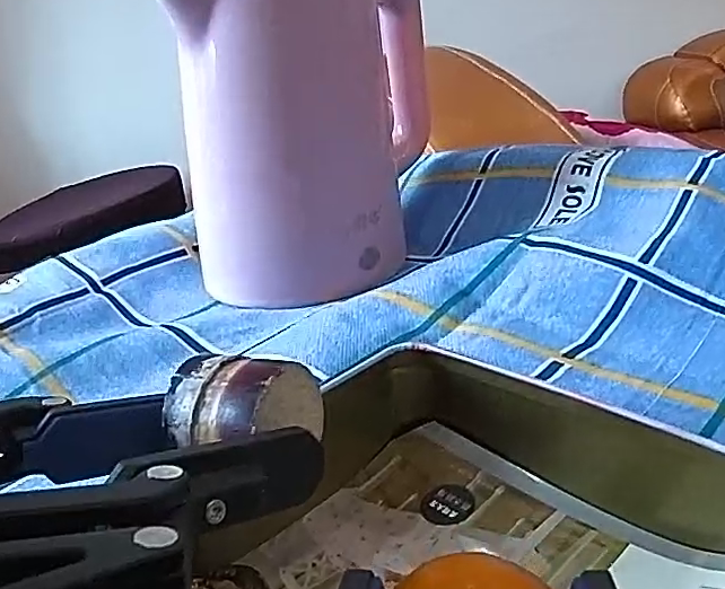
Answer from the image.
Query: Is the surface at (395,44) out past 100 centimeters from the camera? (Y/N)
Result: N.
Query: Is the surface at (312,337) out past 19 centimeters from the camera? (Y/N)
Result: Y.
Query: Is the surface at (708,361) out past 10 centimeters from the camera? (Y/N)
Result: Y.
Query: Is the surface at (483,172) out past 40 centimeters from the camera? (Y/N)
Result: Y.
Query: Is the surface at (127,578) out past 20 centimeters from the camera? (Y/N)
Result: N.
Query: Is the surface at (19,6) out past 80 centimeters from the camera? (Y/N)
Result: Y.
